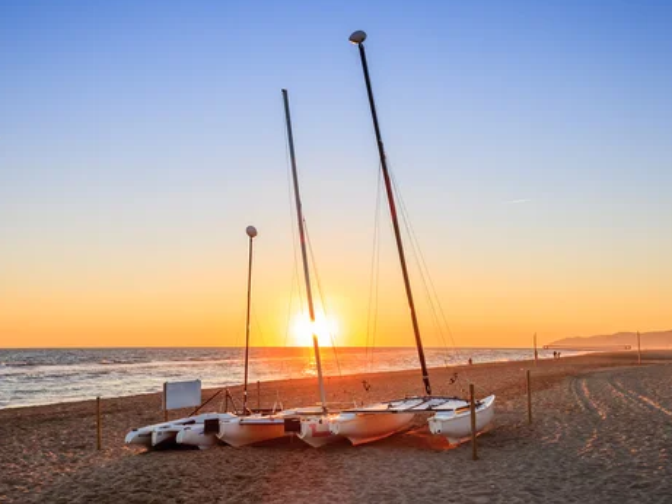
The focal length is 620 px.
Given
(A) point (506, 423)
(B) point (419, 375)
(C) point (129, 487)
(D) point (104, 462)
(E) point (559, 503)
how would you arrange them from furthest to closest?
1. (B) point (419, 375)
2. (A) point (506, 423)
3. (D) point (104, 462)
4. (C) point (129, 487)
5. (E) point (559, 503)

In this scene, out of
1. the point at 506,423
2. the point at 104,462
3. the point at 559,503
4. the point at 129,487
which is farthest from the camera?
the point at 506,423

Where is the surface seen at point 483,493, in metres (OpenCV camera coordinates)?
(2.56, 4.20, 10.98)

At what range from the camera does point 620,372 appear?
146 ft

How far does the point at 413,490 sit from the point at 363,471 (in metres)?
2.09

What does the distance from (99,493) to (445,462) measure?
23.7ft

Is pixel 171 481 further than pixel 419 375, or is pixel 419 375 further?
pixel 419 375

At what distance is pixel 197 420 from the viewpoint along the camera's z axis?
56.2ft

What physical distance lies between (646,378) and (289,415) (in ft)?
87.3

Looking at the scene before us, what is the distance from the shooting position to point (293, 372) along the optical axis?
74434 millimetres

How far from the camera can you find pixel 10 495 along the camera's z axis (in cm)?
1184

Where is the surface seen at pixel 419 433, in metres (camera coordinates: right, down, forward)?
(2.37, 5.21, 18.00)

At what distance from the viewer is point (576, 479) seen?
1170cm

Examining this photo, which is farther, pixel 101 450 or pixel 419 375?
pixel 419 375

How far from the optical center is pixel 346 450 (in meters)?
15.8

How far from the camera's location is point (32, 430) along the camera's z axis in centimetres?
2180

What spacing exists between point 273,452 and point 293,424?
84cm

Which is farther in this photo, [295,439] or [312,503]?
[295,439]

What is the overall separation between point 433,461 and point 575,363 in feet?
196

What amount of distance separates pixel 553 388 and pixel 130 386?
32709 millimetres

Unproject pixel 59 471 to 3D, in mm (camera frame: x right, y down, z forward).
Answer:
(-6431, 5094, 14283)

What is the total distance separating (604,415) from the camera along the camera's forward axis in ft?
67.0

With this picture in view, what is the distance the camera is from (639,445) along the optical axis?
14.8m
